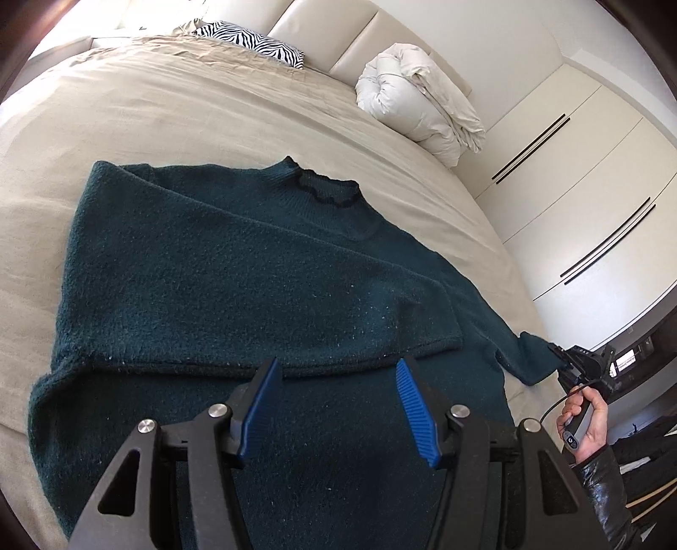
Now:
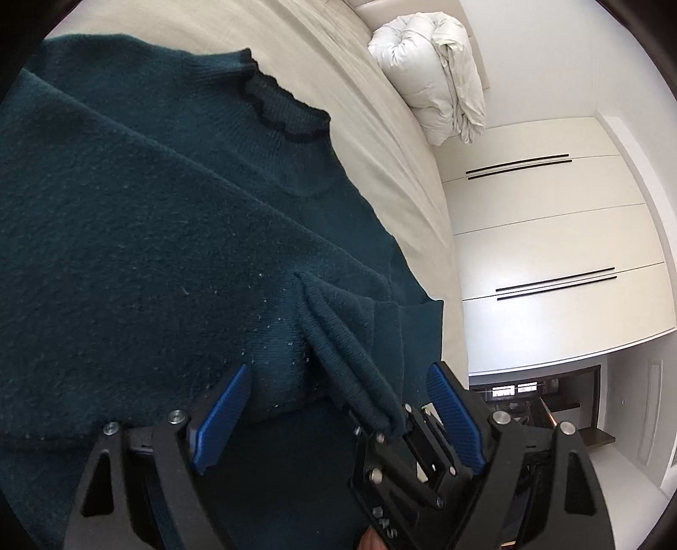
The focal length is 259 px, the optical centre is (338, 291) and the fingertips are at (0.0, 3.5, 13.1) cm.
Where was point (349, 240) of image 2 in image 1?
[402, 260]
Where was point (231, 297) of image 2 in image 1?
[339, 298]
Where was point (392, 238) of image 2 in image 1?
[436, 253]
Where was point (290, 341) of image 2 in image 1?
[383, 316]
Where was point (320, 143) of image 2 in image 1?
[358, 203]
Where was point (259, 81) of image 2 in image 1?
[305, 175]
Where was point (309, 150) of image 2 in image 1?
[354, 209]
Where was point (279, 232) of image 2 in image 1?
[355, 261]
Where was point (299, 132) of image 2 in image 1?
[343, 200]
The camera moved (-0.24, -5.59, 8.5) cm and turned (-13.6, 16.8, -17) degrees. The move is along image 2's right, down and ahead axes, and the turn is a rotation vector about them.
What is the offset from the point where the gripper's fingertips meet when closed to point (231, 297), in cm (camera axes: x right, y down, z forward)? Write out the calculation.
Match in image 1: (339, 298)
Lens distortion: small
Without the rotation = (339, 298) rotated by (13.6, -16.8, 17) degrees = (268, 223)
Parallax in y = 223 − 297 = -74 px
Pixels from centre = 223 − 291 = -68 px
Depth = (focal length × move down − pixels from centre × move ahead) ÷ parallax = (259 × (-5.59) − (-68) × 8.5) ÷ (-74) = (-1447.81 − (-578)) ÷ (-74) = -869.81 ÷ (-74) = 11.8 cm
Right of the camera ≈ -5.2 cm
Down from the camera ≈ 0.3 cm
From the fingertips = (right, down, depth) − fingertips = (-5.2, 0.3, 11.8) − (0.0, 3.5, 13.1) = (-5.2, -3.2, -1.3) cm
Would closing now pinch that exact spot? no
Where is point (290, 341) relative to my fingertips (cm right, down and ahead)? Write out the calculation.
Match in image 1: (383, 316)
Lens distortion: small
Without the rotation = (383, 316) rotated by (13.6, -16.8, 17) degrees = (307, 255)
Parallax in y = 255 − 341 = -86 px
Pixels from centre = 255 − 291 = -36 px
Depth = (focal length × move down − pixels from centre × move ahead) ÷ parallax = (259 × (-5.59) − (-36) × 8.5) ÷ (-86) = (-1447.81 − (-306)) ÷ (-86) = -1141.81 ÷ (-86) = 13.3 cm
Right of the camera = (x − centre x) × depth ÷ focal length = (290 − 338) × 13.3 ÷ 259 = -2.5 cm
Down from the camera = (y − centre y) × depth ÷ focal length = (341 − 291) × 13.3 ÷ 259 = 2.6 cm
From the fingertips = (right, down, depth) − fingertips = (-2.5, 2.6, 13.3) − (0.0, 3.5, 13.1) = (-2.5, -0.9, 0.2) cm
Would closing now pinch that exact spot? maybe
